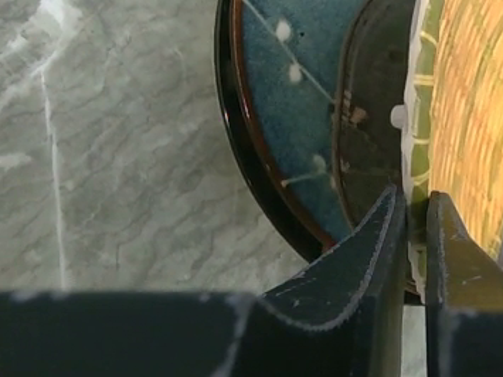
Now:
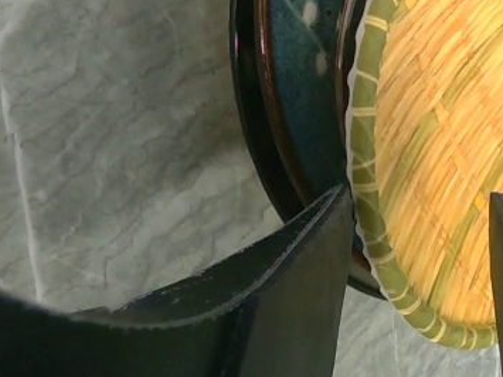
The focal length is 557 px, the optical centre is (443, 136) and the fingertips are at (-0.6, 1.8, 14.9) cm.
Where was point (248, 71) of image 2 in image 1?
[228, 78]
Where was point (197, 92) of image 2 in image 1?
[200, 111]
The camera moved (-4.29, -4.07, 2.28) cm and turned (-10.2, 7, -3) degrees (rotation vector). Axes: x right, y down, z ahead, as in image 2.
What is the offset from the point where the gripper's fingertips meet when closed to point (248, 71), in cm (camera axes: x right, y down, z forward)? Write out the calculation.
Same point in image 1: (228, 78)
Lens distortion: small
With the camera's turn undone = (228, 78) rotated by (10.2, -7, 3) degrees = (142, -46)
Parallax in y = -46 - 71 = -117 px
Pixels from centre = -46 - 136 = -182 px
Depth = (focal length * move down - pixels from centre * move ahead) / parallax = (557 * (-4.07) - (-182) * 2.28) / (-117) = (-2266.99 - (-414.96)) / (-117) = -1852.03 / (-117) = 15.8 cm
Right of the camera = (x - centre x) * depth / focal length = (248 - 443) * 15.8 / 557 = -5.5 cm
Down from the camera = (y - centre y) * depth / focal length = (71 - 136) * 15.8 / 557 = -1.8 cm
From the fingertips = (right, down, depth) - fingertips = (-5.5, -1.8, 15.8) - (-0.6, 1.8, 14.9) = (-4.9, -3.6, 0.9) cm
Between the fingers? no
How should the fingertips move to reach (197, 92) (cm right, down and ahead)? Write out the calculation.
Same point in image 1: (200, 111)
Lens distortion: small
With the camera's turn undone = (200, 111) rotated by (10.2, -7, 3) degrees = (110, -11)
Parallax in y = -11 - 92 = -103 px
Pixels from centre = -11 - 136 = -147 px
Depth = (focal length * move down - pixels from centre * move ahead) / parallax = (557 * (-4.07) - (-147) * 2.28) / (-103) = (-2266.99 - (-335.16)) / (-103) = -1931.83 / (-103) = 18.8 cm
Right of the camera = (x - centre x) * depth / focal length = (197 - 443) * 18.8 / 557 = -8.3 cm
Down from the camera = (y - centre y) * depth / focal length = (92 - 136) * 18.8 / 557 = -1.5 cm
From the fingertips = (right, down, depth) - fingertips = (-8.3, -1.5, 18.8) - (-0.6, 1.8, 14.9) = (-7.7, -3.3, 3.9) cm
Between the fingers? no
